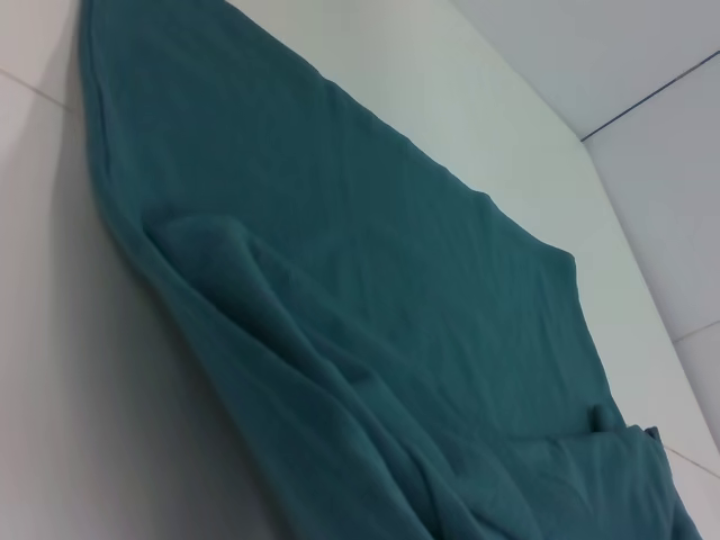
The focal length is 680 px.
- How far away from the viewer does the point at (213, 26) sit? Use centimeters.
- 41 cm.
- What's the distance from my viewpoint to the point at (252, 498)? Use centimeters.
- 26 cm.
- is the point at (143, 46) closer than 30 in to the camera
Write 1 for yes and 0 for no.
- 1
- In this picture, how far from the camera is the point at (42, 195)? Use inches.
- 10 in.
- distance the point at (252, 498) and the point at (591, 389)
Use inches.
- 16 in.
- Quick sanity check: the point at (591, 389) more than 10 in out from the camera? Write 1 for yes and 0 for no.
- 1
